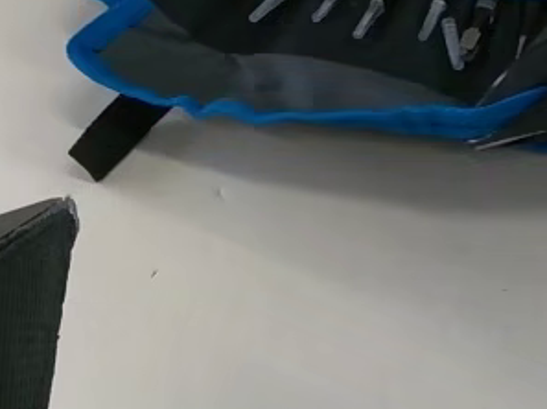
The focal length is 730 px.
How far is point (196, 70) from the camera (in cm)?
24.2
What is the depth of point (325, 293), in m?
0.191
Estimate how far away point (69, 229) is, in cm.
10.0
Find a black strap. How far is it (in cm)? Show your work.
Pixel: (129, 118)
Edge pixels: (101, 113), (134, 146)
Span in the image = √((134 - 101)² + (146 - 113)²) = 47 px
Real span ≈ 1.5 cm
Depth = focal length · real span / span in the image = 730 · 1.5 / 47 = 23.3 cm
